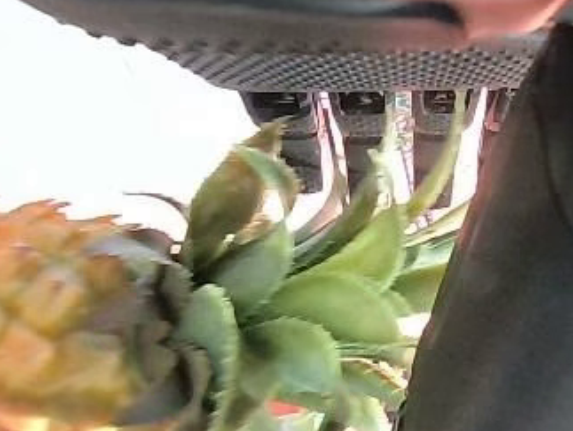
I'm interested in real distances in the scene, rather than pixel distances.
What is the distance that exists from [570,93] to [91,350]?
10.3cm

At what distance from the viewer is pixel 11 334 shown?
118mm

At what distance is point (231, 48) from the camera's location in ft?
0.23

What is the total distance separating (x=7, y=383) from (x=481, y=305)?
95 millimetres

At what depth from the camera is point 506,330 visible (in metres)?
0.06

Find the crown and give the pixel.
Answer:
[291, 311]

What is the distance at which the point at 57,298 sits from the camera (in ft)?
0.40

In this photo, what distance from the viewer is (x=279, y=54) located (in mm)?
74

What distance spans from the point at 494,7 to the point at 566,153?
0.02 meters

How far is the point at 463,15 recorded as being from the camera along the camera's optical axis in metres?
0.05

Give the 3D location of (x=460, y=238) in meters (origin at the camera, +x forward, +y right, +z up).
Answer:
(0.067, 0.022, -0.003)

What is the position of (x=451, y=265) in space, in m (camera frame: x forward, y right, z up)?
(0.068, 0.022, -0.007)

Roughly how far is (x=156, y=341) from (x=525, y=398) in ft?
0.28

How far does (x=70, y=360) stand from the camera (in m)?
0.12

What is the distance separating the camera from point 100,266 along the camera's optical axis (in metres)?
0.12
